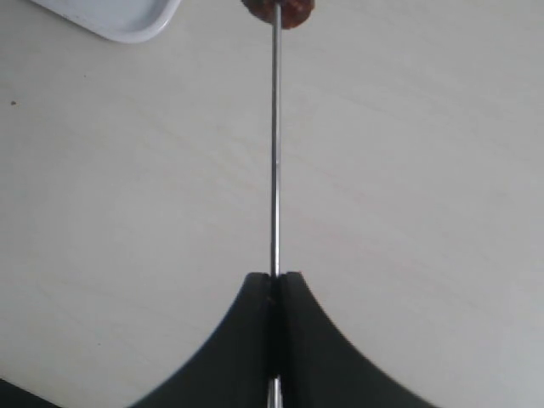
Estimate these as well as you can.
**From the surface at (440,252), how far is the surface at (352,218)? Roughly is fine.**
Somewhere around 6 cm.

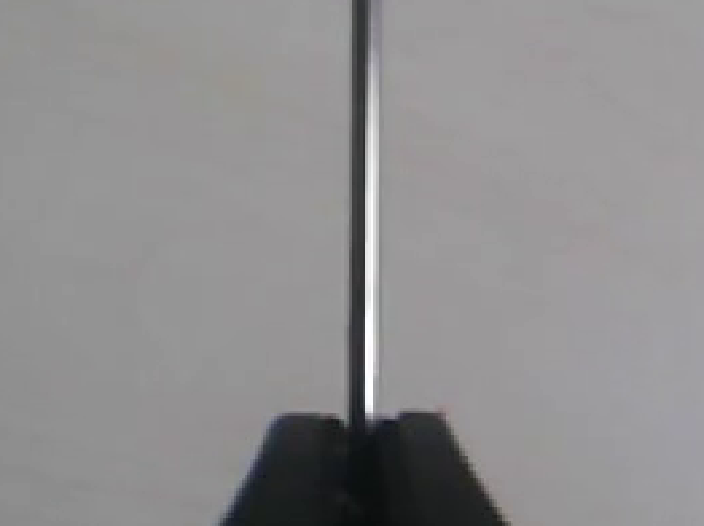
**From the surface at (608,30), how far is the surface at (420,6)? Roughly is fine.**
Somewhere around 5 cm.

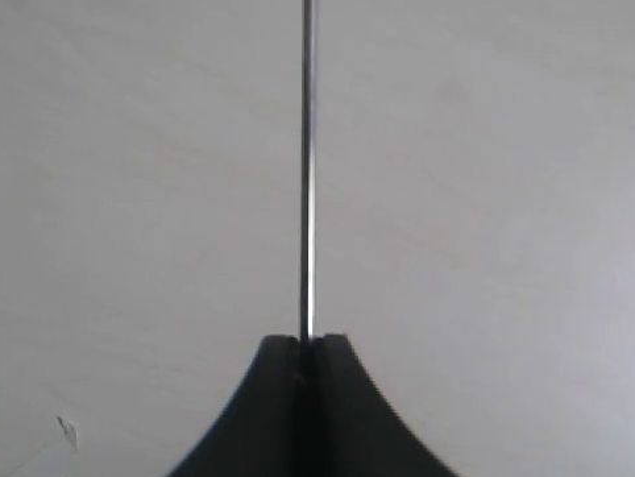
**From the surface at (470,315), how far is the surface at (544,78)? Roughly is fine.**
Somewhere around 12 cm.

